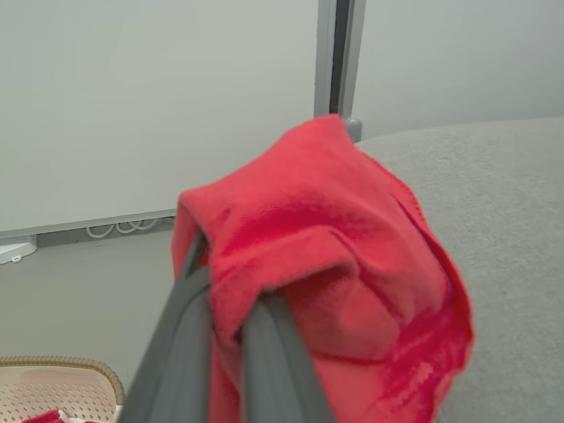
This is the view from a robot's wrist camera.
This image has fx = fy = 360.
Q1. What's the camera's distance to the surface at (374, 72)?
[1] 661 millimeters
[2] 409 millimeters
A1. [1]

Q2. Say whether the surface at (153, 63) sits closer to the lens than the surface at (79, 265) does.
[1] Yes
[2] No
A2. [1]

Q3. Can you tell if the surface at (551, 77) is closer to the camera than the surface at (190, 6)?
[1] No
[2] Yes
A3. [1]

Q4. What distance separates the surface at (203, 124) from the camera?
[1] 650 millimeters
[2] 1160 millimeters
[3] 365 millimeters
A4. [1]

